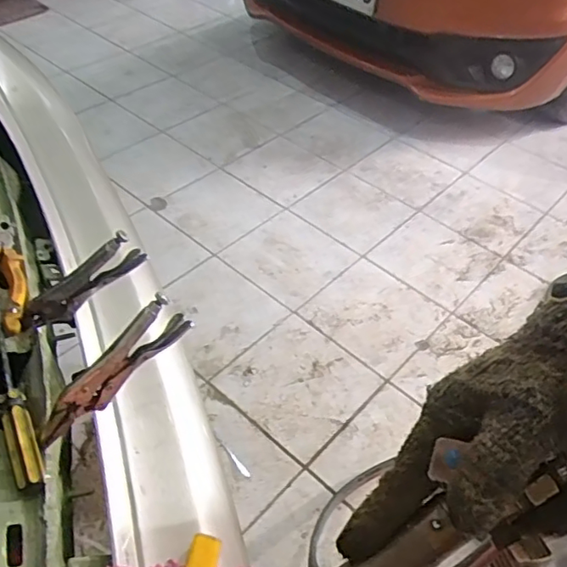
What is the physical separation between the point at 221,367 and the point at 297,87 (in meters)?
1.835

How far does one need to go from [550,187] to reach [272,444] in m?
1.500

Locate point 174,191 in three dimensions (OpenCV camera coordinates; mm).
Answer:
(-400, -338, 2038)

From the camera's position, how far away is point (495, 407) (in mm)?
265

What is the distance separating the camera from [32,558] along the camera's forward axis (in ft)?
1.287

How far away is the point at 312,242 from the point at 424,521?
4.996ft

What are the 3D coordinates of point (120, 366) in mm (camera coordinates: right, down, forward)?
(-130, 66, 443)

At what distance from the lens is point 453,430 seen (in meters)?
0.282

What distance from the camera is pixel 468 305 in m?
1.589

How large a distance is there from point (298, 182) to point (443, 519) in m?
1.852

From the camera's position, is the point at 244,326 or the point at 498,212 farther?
the point at 498,212

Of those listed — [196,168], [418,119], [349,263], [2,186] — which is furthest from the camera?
[418,119]

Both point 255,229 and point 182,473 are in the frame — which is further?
point 255,229

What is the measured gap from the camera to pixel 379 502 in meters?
0.280

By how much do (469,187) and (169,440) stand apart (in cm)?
179.5

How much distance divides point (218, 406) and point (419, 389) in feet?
1.612

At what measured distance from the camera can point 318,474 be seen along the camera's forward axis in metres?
1.201

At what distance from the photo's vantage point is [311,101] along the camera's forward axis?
2.620 m

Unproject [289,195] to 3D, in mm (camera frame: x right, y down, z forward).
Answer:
(23, -317, 2007)

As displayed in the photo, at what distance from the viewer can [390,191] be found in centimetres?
201.5

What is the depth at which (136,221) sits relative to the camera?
5.982ft

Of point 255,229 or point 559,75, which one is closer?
point 255,229

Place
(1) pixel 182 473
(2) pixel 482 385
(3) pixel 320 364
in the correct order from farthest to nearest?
1. (3) pixel 320 364
2. (1) pixel 182 473
3. (2) pixel 482 385
